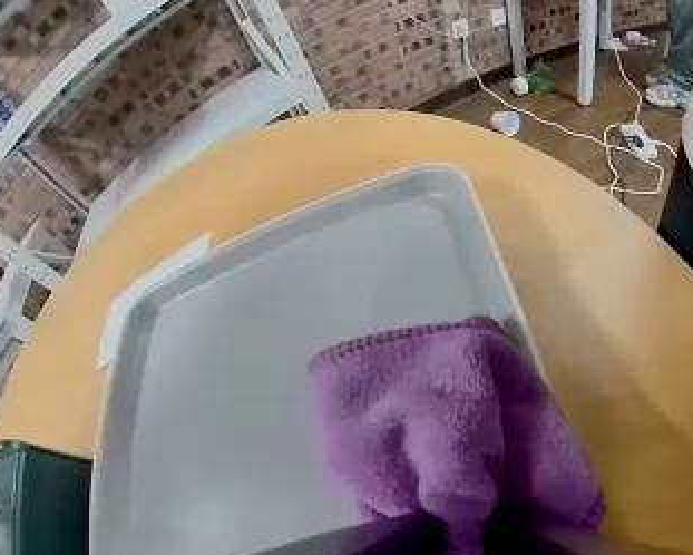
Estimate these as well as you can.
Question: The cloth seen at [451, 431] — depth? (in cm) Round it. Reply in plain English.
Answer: The estimated depth of the cloth seen at [451, 431] from the camera is 9 cm.

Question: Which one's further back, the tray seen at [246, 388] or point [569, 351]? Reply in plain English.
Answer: Of the tray seen at [246, 388] and point [569, 351], the camera is farther from the tray seen at [246, 388].

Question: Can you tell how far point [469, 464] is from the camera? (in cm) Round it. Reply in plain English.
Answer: The distance between the camera and point [469, 464] comes out to 8 cm.

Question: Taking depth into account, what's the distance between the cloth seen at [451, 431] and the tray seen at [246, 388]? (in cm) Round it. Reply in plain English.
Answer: The tray seen at [246, 388] lies at a distance from the cloth seen at [451, 431] of about 12 cm.

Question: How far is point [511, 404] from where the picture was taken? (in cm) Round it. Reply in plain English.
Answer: The range from the camera to point [511, 404] is 9 cm.

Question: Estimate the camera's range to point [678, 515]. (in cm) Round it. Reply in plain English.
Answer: Point [678, 515] is at a depth of 6 cm.

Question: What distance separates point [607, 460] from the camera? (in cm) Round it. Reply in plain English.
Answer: From the lens, point [607, 460] is about 8 cm away.

